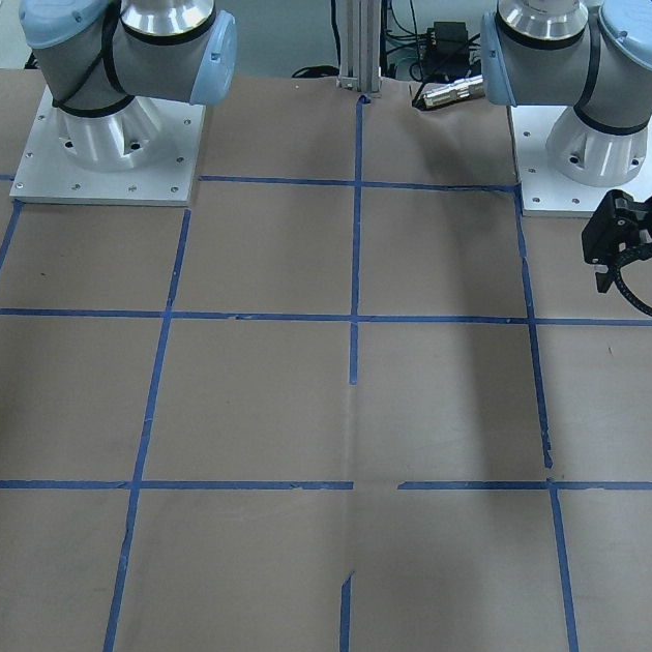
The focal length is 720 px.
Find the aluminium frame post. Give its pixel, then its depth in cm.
(359, 55), 113.7 cm
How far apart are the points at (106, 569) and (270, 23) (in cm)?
204.6
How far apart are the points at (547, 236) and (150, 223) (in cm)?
57.7
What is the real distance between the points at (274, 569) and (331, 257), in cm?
44.3
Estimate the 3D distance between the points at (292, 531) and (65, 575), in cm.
24.8
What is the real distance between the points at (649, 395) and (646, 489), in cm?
13.2
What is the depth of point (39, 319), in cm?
94.6
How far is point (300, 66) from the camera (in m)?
2.25
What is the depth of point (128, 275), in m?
0.99
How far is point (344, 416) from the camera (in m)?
0.90
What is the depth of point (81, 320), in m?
0.95
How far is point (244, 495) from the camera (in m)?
0.84
